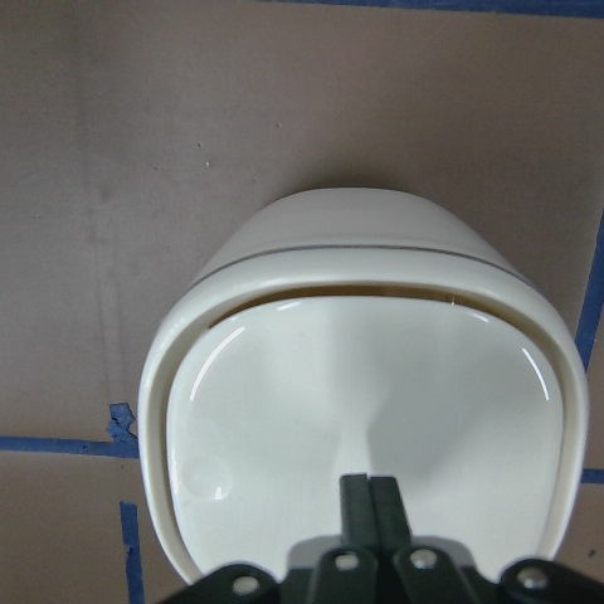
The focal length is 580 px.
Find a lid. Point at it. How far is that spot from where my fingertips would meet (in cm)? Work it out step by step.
Where the fingertips would meet: at (369, 516), depth ~ 16.0 cm
Lid: at (301, 393), depth ~ 15.8 cm
Forward = object depth - fingertip depth = 15.8 - 16.0 = -0.2 cm
Right of the fingertips ~ -1.8 cm
Down from the fingertips ~ -3.4 cm
Distance = sqrt(forward**2 + right**2 + down**2) = sqrt((-0.2)**2 + (-1.8)**2 + (-3.4)**2) = 3.9 cm
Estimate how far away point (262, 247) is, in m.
0.162
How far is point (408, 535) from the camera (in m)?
0.125
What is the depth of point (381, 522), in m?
0.130
